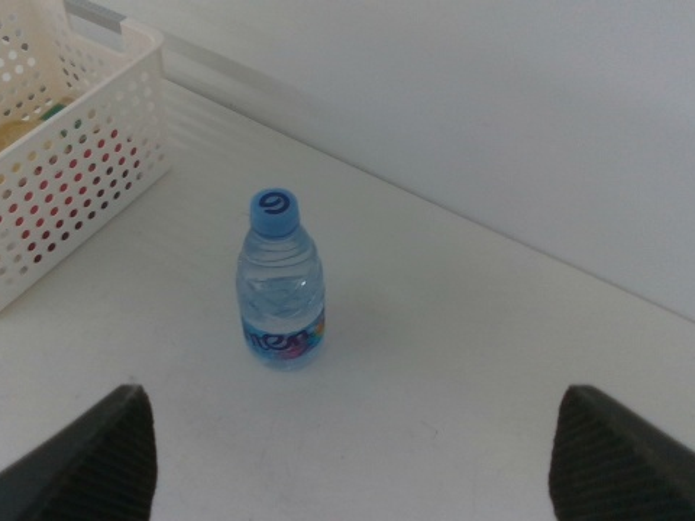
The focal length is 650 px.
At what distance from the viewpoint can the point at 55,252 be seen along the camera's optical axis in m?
0.572

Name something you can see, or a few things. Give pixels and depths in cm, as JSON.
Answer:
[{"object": "white perforated dustbin", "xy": [16, 149], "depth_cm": 46.9}, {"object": "bottle", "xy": [284, 282], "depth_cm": 44.6}]

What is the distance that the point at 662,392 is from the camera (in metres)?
0.535

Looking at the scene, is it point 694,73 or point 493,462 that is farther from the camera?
point 493,462

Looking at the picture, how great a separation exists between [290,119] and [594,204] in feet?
1.049

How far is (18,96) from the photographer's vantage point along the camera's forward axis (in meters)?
0.658

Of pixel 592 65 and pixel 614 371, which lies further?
pixel 614 371

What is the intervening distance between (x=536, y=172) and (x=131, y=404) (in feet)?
1.694

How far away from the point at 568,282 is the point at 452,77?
211mm

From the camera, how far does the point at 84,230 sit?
58.9cm

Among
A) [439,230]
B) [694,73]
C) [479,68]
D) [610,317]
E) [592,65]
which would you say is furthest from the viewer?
[439,230]

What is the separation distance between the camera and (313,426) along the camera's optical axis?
1.628ft

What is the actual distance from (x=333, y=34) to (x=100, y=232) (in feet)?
0.917

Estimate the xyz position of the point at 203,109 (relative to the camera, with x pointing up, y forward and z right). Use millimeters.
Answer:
(165, 711, -157)

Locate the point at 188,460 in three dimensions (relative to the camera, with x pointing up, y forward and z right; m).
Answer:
(-0.145, 0.472, -0.115)

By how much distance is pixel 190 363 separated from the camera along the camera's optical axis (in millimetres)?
518

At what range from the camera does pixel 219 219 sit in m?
0.615

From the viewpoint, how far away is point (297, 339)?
488mm
